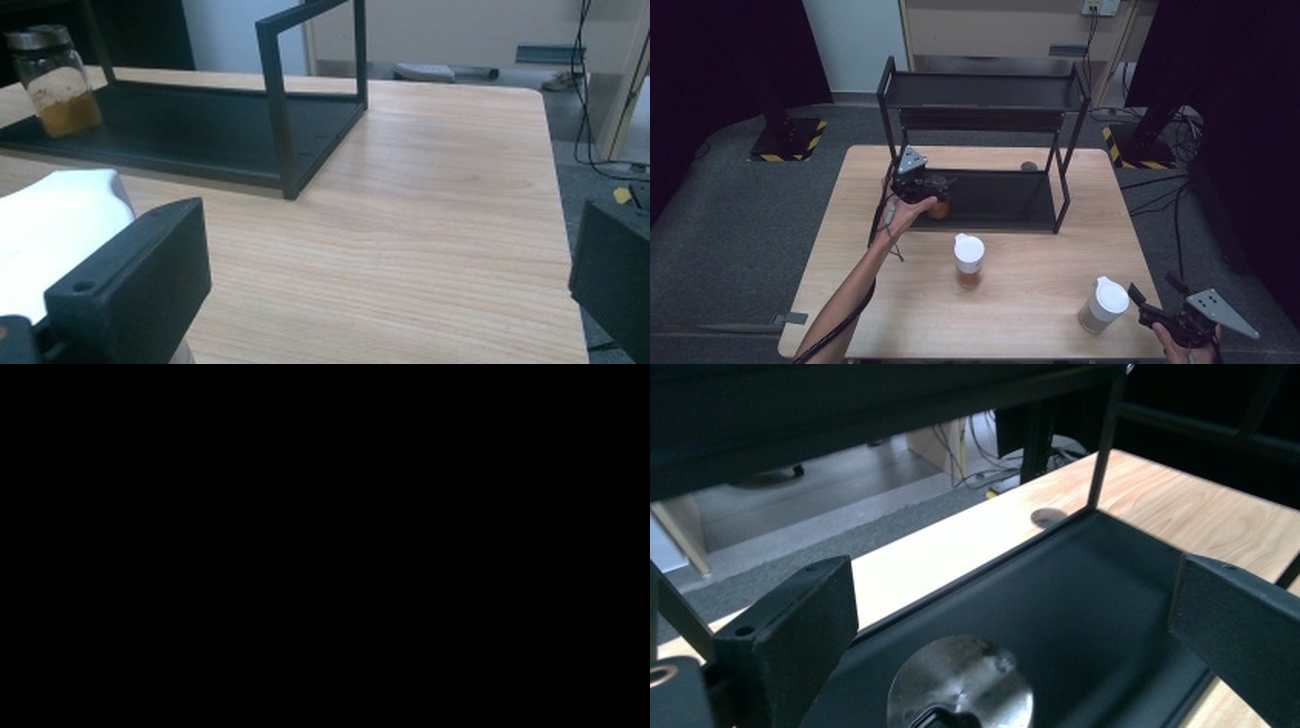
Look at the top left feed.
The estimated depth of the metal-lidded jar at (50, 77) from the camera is 18.6 in.
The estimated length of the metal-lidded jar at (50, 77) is 4.8 in.
